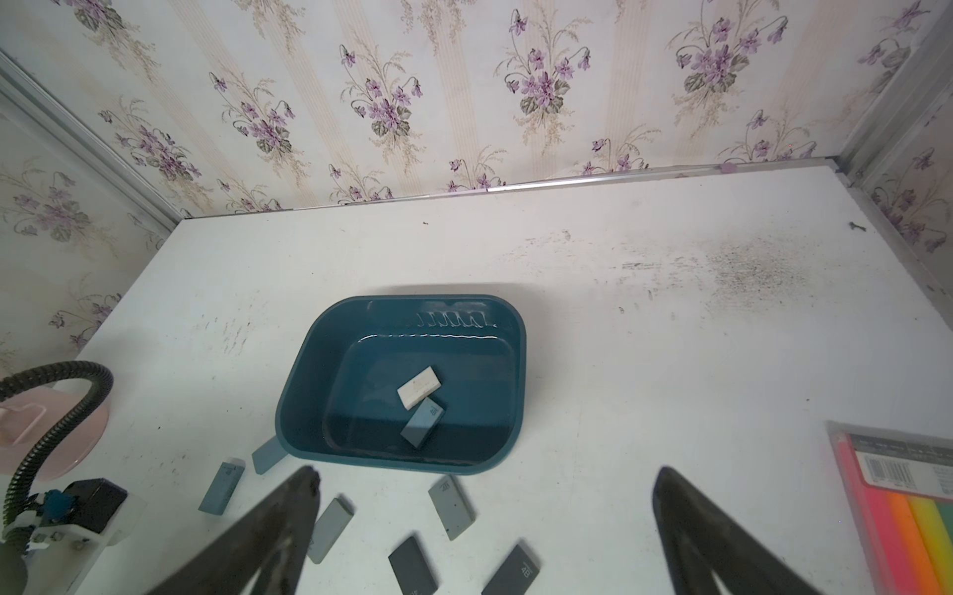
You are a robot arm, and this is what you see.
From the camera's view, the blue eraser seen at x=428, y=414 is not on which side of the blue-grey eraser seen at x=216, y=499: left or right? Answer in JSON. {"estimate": "left"}
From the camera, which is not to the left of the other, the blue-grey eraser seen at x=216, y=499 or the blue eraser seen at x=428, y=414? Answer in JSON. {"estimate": "the blue eraser"}
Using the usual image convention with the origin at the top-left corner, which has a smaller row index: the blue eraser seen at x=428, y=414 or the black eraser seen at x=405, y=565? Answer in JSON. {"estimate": "the blue eraser"}
